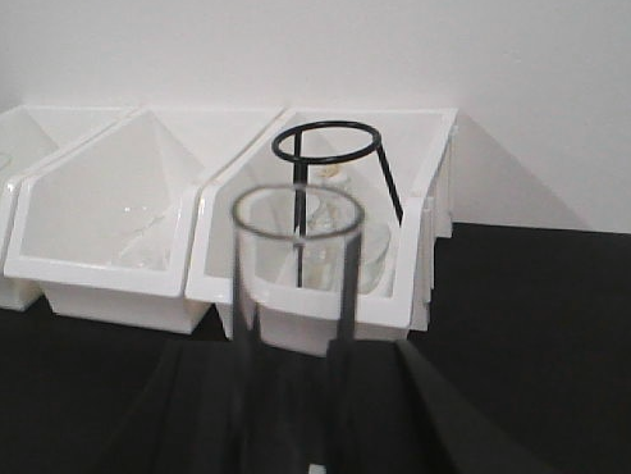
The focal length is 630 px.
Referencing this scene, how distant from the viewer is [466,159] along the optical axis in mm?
579

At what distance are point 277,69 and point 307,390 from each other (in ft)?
1.709

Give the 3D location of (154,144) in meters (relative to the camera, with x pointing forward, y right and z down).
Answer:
(0.637, -0.164, -0.094)

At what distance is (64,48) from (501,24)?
0.427 m

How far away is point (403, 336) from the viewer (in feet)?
1.447

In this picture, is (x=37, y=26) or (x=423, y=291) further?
(x=37, y=26)

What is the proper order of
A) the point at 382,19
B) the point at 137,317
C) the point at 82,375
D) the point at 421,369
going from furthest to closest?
the point at 382,19, the point at 137,317, the point at 82,375, the point at 421,369

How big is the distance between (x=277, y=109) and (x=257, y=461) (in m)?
0.534

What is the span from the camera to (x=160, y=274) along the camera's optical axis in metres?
0.444

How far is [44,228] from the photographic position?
0.502 m

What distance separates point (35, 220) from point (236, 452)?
1.513 ft

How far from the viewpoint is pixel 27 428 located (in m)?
0.415

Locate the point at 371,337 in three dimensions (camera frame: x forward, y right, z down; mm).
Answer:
(427, 37, 67)

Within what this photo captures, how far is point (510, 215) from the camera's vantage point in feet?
1.949

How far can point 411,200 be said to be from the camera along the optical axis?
411 mm

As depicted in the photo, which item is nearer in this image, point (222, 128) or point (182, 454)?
point (182, 454)

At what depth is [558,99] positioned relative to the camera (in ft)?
1.742

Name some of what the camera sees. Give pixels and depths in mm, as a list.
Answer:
- test tube [297, 355]: 100 mm
